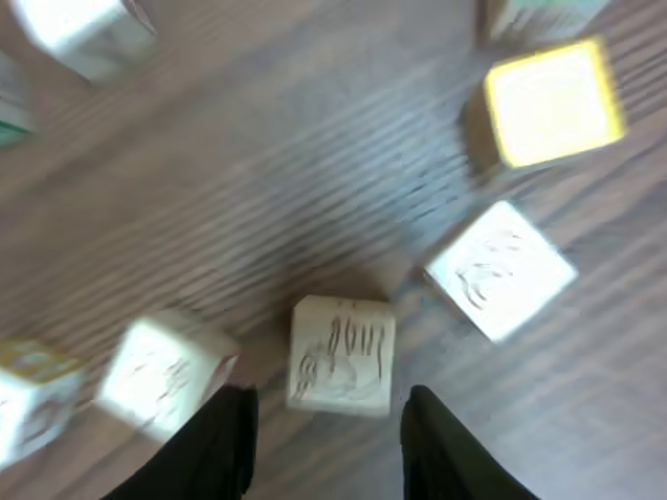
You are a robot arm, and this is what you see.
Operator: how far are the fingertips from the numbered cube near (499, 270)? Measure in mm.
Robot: 69 mm
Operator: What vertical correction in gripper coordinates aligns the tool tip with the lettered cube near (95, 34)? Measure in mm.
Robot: up by 71 mm
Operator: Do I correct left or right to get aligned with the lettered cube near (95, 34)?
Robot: left
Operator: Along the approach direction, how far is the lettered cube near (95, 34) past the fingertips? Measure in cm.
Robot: 9.6 cm
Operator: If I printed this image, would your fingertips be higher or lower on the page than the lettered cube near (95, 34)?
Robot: lower
